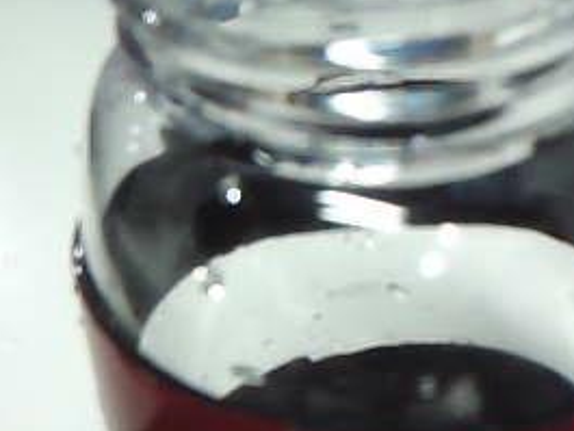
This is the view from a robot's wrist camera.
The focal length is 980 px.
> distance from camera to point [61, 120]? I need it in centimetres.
Somewhere near 31.6 cm.
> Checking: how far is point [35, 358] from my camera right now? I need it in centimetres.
Around 23.1 cm.
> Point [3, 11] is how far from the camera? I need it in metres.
0.388 m from the camera.
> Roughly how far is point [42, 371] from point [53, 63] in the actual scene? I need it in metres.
~0.152 m
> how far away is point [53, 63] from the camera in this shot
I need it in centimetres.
Roughly 34.8 cm from the viewpoint.
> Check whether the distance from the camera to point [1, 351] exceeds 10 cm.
yes
